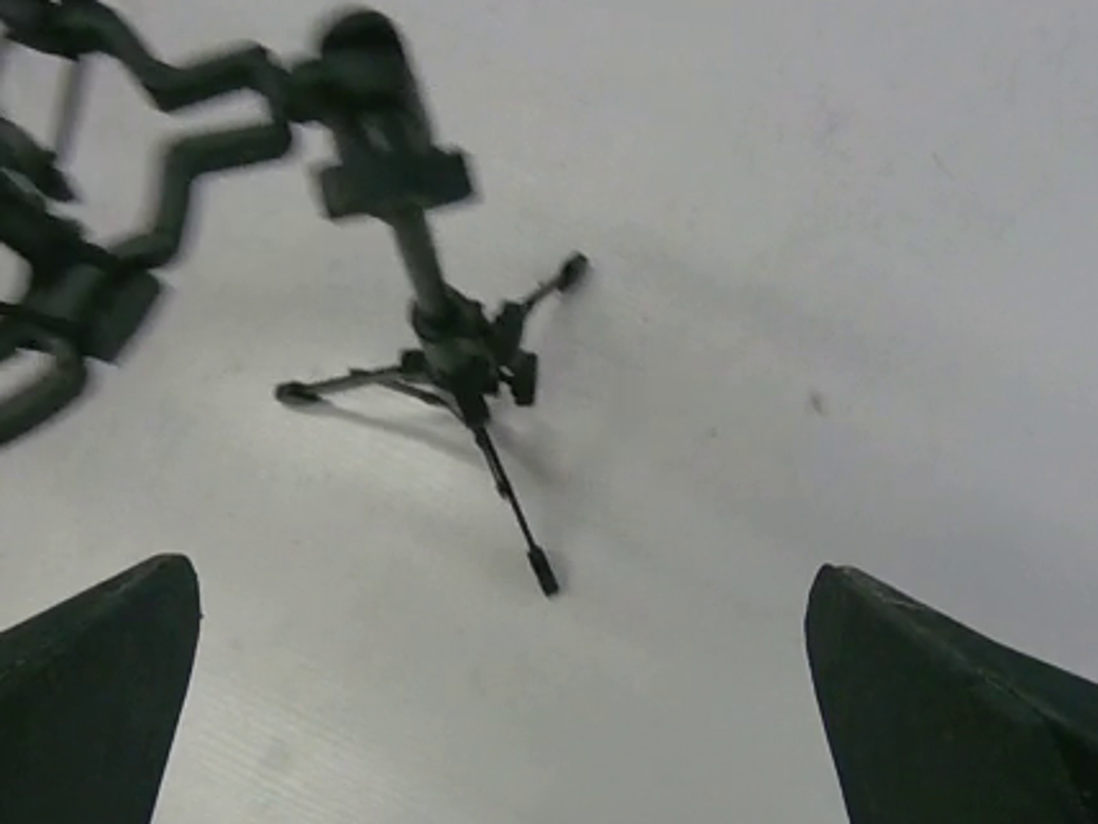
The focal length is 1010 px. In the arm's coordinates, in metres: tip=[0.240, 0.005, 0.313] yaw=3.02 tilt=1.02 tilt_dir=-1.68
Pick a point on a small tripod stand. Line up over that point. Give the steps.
Small tripod stand: at (392, 175)
Going straight down, the gripper lands at: (525, 601)
Offset right in the image ~ -0.020 m
Offset up in the image ~ 0.071 m
Image right, in the arm's axes = (cos(yaw), sin(yaw)) = (cos(3.02), sin(3.02)) = (-0.993, 0.121)
Image up, in the arm's axes = (-sin(yaw), cos(yaw)) = (-0.121, -0.993)
Move = offset right * image right + offset up * image up = -0.020 * (-0.993, 0.121) + 0.071 * (-0.121, -0.993) = (0.011, -0.073) m
Target = tip + move = (0.240, 0.005) + (0.011, -0.073) = (0.251, -0.068) m
Length of the move = sqrt(0.011**2 + (-0.073)**2) = 0.074 m
Lined up before the move (within 0.02 m)? 0.074 >= 0.02, so no
